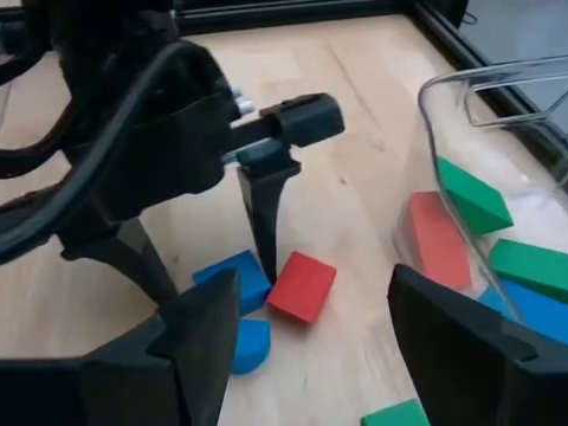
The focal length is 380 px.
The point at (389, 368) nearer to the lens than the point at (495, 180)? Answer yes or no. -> Yes
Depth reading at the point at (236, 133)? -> Around 7.8 inches
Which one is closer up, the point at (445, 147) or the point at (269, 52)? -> The point at (445, 147)
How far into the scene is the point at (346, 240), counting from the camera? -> Around 10.6 inches
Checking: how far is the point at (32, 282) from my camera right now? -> Around 9.7 inches
